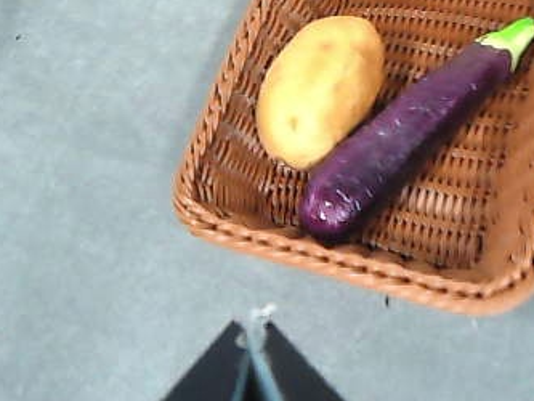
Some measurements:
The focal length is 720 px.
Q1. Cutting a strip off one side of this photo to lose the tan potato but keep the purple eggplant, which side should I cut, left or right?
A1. left

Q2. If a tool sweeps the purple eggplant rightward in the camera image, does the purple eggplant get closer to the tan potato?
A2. no

